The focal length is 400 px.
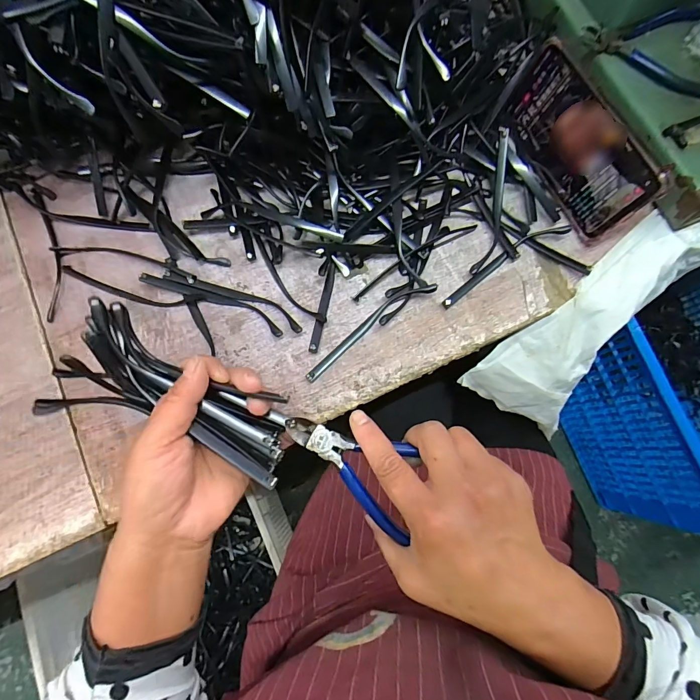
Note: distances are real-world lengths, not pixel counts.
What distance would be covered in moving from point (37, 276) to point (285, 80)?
290 mm

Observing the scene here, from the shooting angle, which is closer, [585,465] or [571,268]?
[571,268]

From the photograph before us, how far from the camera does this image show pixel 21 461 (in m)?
0.339

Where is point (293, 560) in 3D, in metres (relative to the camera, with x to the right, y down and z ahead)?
(-0.059, 0.217, 0.413)

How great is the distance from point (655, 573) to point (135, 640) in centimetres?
122.8

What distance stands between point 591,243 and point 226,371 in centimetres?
34.8

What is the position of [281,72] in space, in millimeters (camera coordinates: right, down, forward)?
(-49, -201, 290)

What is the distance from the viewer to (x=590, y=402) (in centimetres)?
93.2

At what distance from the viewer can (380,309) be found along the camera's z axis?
365 mm

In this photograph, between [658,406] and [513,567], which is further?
[658,406]

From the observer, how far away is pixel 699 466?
2.185 ft

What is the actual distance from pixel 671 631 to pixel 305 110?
0.427 meters

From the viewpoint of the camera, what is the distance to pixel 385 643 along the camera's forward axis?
0.241 meters

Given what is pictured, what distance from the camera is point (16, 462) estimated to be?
0.339 meters

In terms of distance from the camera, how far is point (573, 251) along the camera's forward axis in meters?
0.377

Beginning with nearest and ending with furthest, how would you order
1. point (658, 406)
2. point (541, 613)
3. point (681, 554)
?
point (541, 613), point (658, 406), point (681, 554)

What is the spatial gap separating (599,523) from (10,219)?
1.276 metres

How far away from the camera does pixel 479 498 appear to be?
0.727 feet

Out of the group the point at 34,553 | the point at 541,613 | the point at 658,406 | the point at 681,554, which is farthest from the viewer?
the point at 681,554

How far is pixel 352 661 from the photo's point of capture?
0.231m

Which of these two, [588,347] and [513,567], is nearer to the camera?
[513,567]

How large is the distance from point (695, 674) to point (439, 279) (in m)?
0.306

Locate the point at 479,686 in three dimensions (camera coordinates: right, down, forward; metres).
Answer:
(0.066, 0.172, 0.206)
